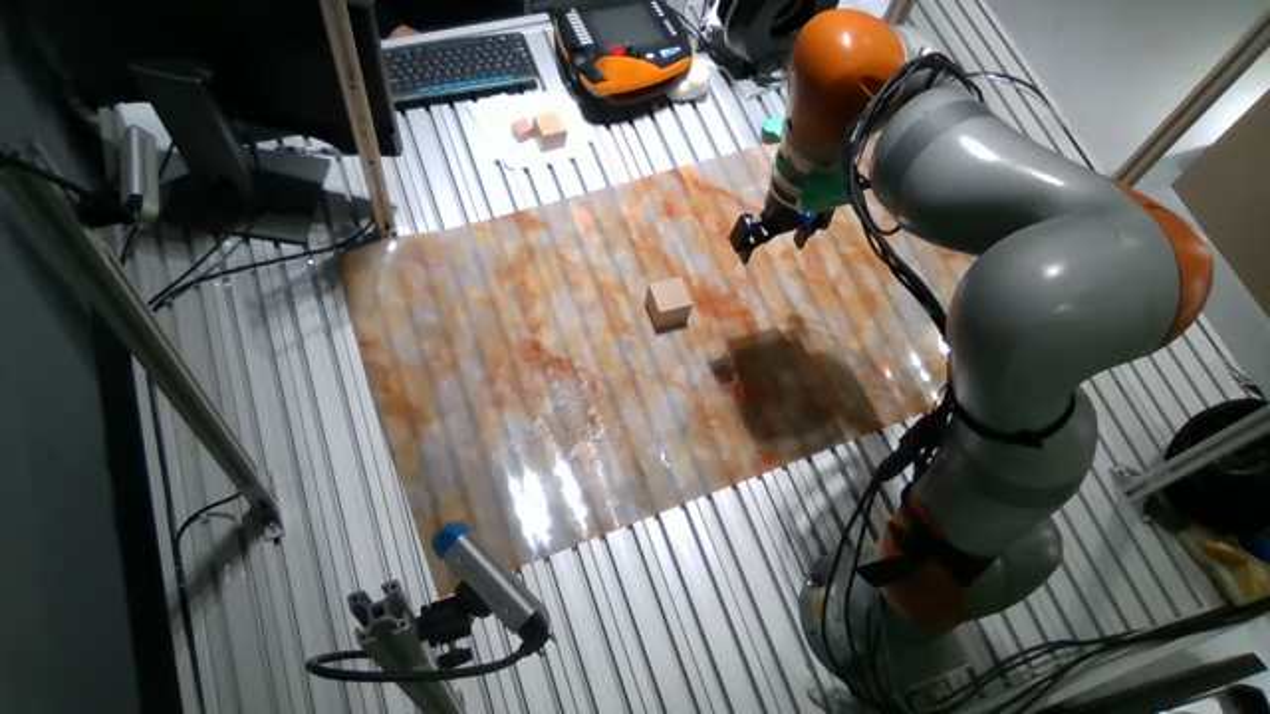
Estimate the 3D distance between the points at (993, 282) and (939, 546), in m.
0.322
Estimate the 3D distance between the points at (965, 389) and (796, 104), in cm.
41.2
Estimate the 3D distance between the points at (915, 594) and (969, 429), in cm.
20.9
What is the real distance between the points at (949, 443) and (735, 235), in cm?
48.8
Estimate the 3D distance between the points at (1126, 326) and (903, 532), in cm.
34.1
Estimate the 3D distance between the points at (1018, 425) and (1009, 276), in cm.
14.2
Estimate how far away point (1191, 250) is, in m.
0.717
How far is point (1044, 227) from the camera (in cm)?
74.1
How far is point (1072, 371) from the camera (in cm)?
72.1
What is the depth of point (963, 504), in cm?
88.9
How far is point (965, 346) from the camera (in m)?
0.744
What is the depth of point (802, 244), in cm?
133.5
